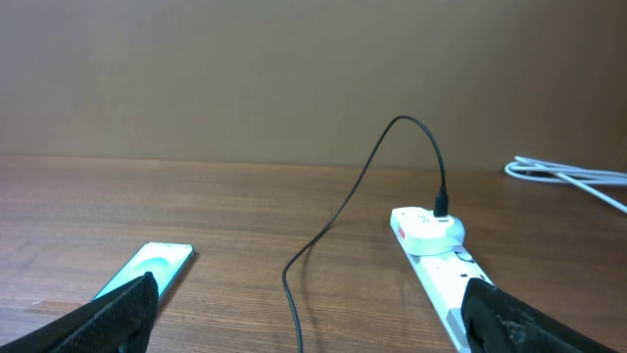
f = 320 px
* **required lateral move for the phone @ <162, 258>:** Left
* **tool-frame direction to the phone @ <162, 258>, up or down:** Down
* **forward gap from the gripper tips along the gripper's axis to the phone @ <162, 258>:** 225 millimeters
